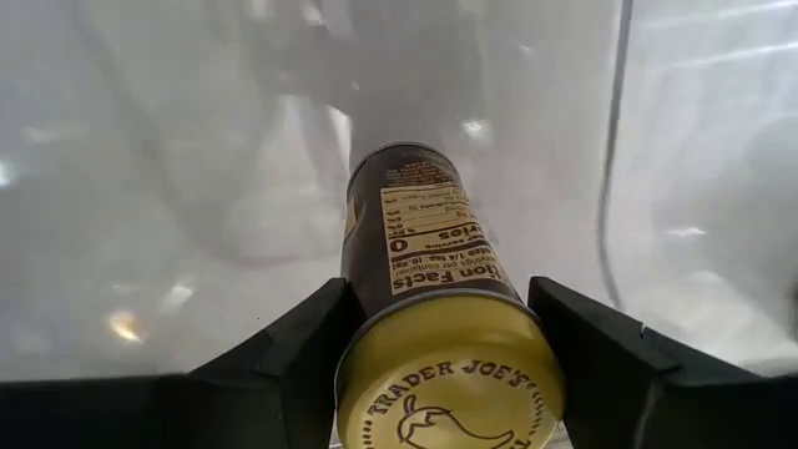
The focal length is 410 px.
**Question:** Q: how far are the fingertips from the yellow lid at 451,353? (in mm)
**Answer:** I'd put it at 38 mm.

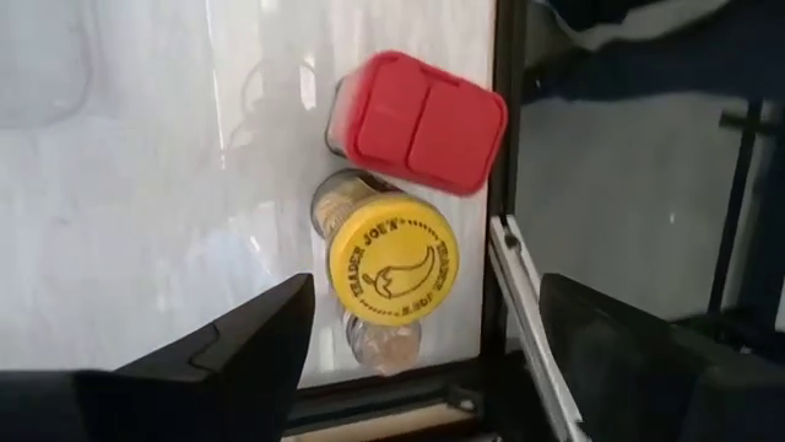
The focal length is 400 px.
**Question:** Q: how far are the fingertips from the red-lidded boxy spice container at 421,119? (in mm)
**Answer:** I'd put it at 80 mm.

